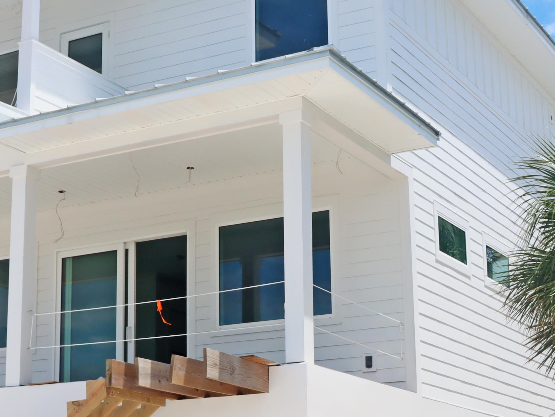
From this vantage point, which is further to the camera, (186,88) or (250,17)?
(250,17)

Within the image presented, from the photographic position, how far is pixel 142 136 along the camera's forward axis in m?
13.2

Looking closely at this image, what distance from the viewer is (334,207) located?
1491cm

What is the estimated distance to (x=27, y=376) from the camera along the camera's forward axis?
43.2 ft

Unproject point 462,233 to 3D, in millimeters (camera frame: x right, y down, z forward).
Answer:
(2670, 369, 16504)

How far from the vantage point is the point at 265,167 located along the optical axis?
1512 cm

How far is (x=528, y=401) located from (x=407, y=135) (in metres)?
6.39

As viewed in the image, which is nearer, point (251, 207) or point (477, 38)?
point (251, 207)

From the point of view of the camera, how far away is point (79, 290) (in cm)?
1663

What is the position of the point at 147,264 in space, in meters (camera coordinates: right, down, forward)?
(-1.88, 0.81, 16.08)

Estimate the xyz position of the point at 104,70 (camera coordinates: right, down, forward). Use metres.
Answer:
(-2.55, -2.03, 16.53)

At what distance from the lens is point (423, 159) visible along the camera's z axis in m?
15.3

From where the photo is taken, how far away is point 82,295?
54.3ft

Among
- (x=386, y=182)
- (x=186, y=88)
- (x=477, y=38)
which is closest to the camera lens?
(x=186, y=88)

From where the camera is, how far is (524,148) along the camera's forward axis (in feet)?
65.0

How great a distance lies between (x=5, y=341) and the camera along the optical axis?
17181mm

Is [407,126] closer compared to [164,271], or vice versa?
[407,126]

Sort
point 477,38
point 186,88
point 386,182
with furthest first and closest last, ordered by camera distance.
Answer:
point 477,38 → point 386,182 → point 186,88

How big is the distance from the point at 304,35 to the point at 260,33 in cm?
65

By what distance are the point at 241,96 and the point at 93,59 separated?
17.4 feet

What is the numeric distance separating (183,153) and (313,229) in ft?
6.52

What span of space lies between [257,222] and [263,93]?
356 cm

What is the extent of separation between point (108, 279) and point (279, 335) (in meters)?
3.09
